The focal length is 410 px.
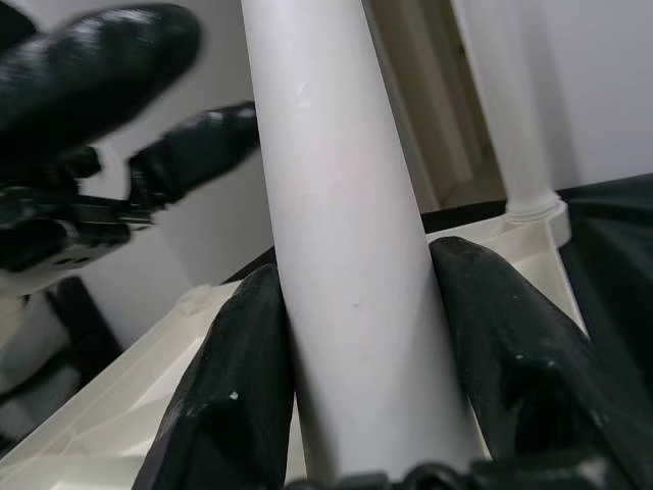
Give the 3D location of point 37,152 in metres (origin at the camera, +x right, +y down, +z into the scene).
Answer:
(-0.074, -0.022, 0.105)

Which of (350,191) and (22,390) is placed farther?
(22,390)

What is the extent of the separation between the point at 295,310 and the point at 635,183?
48.5 centimetres

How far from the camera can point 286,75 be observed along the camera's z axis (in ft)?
0.284

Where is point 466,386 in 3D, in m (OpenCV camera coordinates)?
(0.024, 0.025, 0.070)

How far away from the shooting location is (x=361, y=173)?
8.0 cm

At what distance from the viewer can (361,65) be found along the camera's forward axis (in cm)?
8.7

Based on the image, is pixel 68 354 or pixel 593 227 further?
pixel 68 354

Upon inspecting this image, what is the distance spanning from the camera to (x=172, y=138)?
160 mm

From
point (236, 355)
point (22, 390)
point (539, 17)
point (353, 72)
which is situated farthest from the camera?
point (22, 390)

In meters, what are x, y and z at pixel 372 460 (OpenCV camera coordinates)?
(0.008, 0.037, 0.069)

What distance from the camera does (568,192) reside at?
0.465 m

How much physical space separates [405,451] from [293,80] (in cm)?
7.3

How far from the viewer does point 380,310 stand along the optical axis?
0.241 ft

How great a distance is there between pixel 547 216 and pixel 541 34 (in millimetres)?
199

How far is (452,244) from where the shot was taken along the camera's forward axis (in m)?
0.083

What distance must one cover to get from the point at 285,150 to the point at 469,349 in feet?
0.169

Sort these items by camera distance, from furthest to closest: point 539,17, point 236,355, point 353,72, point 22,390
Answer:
point 22,390, point 539,17, point 353,72, point 236,355

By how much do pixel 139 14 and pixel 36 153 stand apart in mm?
45

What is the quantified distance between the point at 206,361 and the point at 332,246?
1.16 inches

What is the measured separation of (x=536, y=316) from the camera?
2.37 inches

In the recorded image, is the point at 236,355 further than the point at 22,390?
No

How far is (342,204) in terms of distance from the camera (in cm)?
7.8
